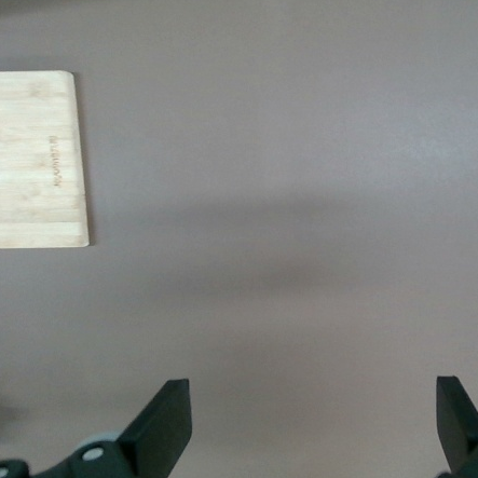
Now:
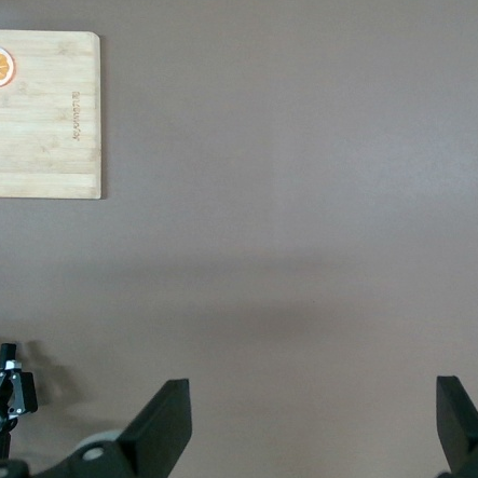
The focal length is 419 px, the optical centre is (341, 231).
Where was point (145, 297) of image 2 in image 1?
[142, 343]
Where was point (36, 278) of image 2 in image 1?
[29, 328]
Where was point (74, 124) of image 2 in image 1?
[55, 171]
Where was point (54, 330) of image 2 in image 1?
[53, 379]
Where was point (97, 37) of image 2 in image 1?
[71, 75]
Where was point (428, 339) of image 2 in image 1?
[435, 377]
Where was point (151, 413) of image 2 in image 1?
on the gripper
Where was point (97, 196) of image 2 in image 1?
[85, 244]
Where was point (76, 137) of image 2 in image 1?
[57, 184]
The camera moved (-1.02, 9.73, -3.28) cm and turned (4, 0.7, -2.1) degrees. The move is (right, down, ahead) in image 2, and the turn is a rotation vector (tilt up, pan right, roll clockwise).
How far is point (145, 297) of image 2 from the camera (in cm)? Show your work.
Same point in image 1: (142, 343)
Lens distortion: small
Corrected for the turn = (142, 343) rotated by (-4, -0.7, 2.1) degrees = (127, 368)
Disparity in y = 368 - 297 = 71 px
Pixels from centre = 368 - 231 = 137 px
Depth = (focal length × move down - pixels from centre × move ahead) / disparity = (419 × 9.73 - 137 × (-3.28)) / 71 = (4076.87 - (-449.36)) / 71 = 4526.23 / 71 = 63.7 cm
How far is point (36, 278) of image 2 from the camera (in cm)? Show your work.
Same point in image 1: (29, 328)
Lens distortion: small
Corrected for the turn = (29, 328) rotated by (-4, -0.7, 2.1) degrees = (11, 348)
Disparity in y = 348 - 278 = 70 px
Pixels from centre = 348 - 231 = 117 px
Depth = (focal length × move down - pixels from centre × move ahead) / disparity = (419 × 9.73 - 117 × (-3.28)) / 70 = (4076.87 - (-383.76)) / 70 = 4460.63 / 70 = 63.7 cm
